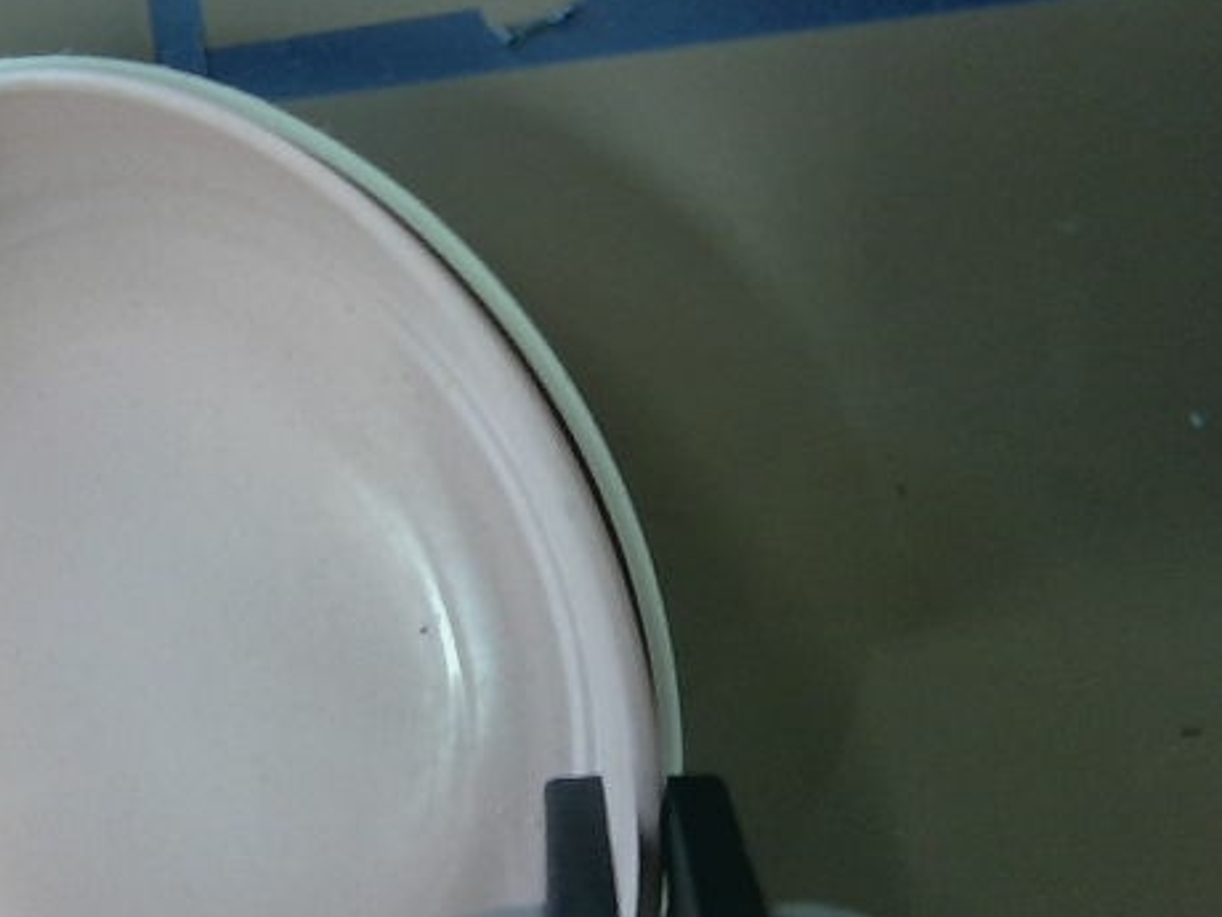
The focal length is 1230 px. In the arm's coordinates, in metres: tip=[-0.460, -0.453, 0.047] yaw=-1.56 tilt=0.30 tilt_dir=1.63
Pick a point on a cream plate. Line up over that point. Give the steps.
Cream plate: at (163, 596)
Spot straight below the gripper: (690, 732)
Offset right in the image ≈ -0.090 m
Offset up in the image ≈ 0.021 m
Image right, in the arm's axes = (cos(yaw), sin(yaw)) = (cos(-1.56), sin(-1.56)) = (0.011, -1.000)
Image up, in the arm's axes = (-sin(yaw), cos(yaw)) = (1.000, 0.011)
Move = offset right × image right + offset up × image up = -0.090 × (0.011, -1.000) + 0.021 × (1.000, 0.011) = (0.020, 0.090) m
Target = tip + move = (-0.460, -0.453) + (0.020, 0.090) = (-0.440, -0.363) m
Distance to move = √(0.020² + 0.090²) = 0.092 m
Lined up already (within 0.02 m)? 0.092 ≥ 0.02, so no
